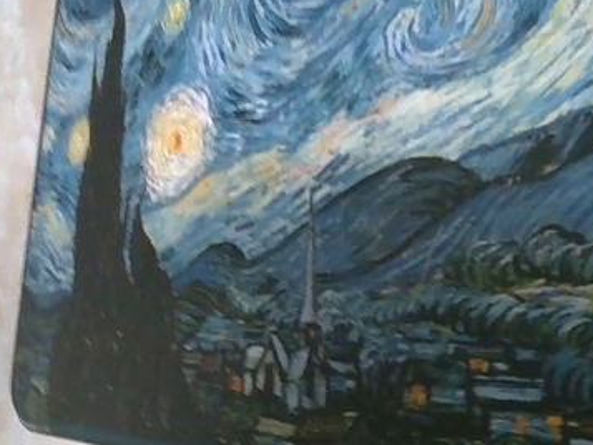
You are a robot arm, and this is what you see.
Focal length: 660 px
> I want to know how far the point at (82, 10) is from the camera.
17.7 centimetres
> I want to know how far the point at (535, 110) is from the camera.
8.1 centimetres
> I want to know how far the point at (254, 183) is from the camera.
11.6 centimetres
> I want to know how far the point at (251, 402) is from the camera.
10.6 centimetres
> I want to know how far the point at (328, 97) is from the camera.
10.8 centimetres
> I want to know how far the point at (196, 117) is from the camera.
13.3 centimetres
